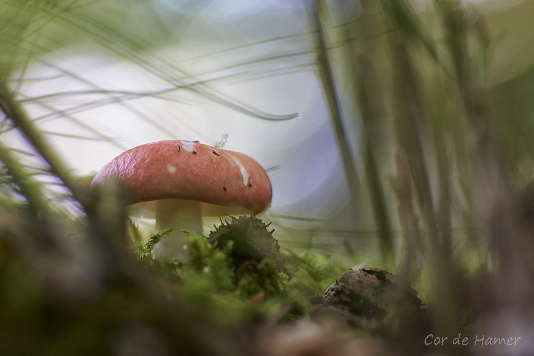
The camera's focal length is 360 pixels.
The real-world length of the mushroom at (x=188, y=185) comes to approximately 63 millimeters.
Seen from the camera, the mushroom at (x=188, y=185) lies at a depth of 124 millimeters.
